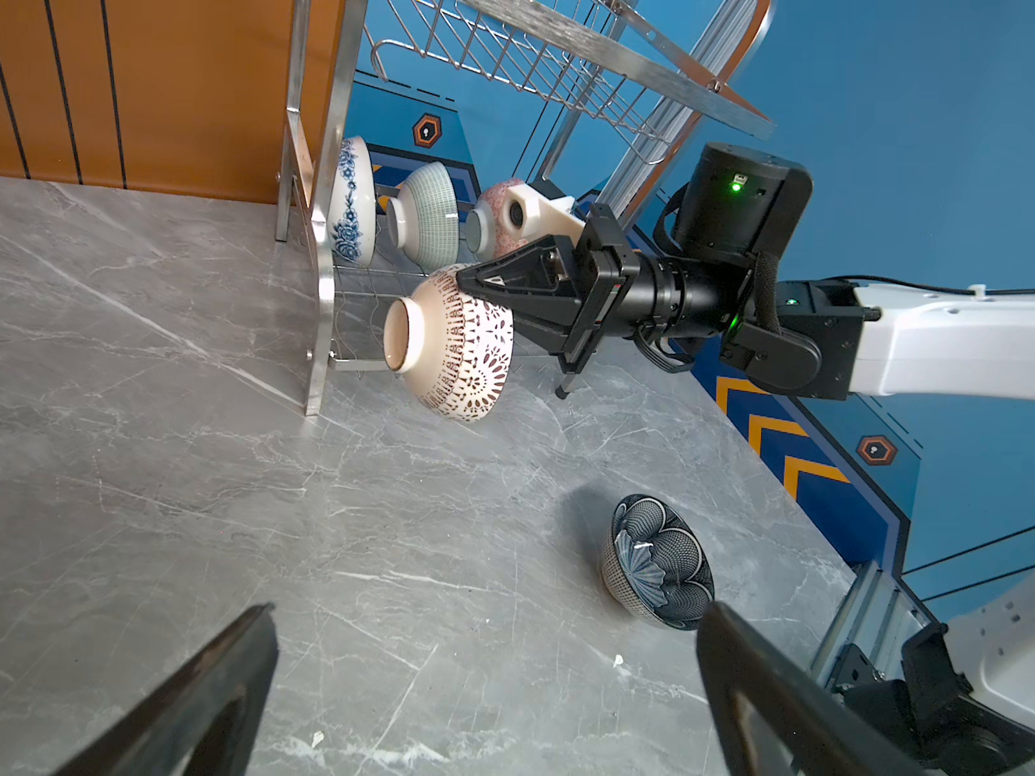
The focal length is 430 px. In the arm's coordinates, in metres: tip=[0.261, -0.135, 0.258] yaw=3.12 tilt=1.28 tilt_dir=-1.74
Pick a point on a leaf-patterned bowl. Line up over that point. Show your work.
Leaf-patterned bowl: pixel (460, 350)
Spot straight below the gripper: (305, 761)
Error right in the image ≈ 0.019 m
Error up in the image ≈ 0.180 m
Image right, in the arm's axes = (cos(yaw), sin(yaw)) = (cos(3.12), sin(3.12)) = (-1.000, 0.022)
Image up, in the arm's axes = (-sin(yaw), cos(yaw)) = (-0.022, -1.000)
Move = error right × image right + error up × image up = 0.019 × (-1.000, 0.022) + 0.180 × (-0.022, -1.000) = (-0.023, -0.180) m
Goal = tip + move = (0.261, -0.135) + (-0.023, -0.180) = (0.238, -0.315) m
Length of the move = √((-0.023)² + (-0.180)²) = 0.181 m
Lined up already (within 0.02 m)? 0.181 ≥ 0.02, so no
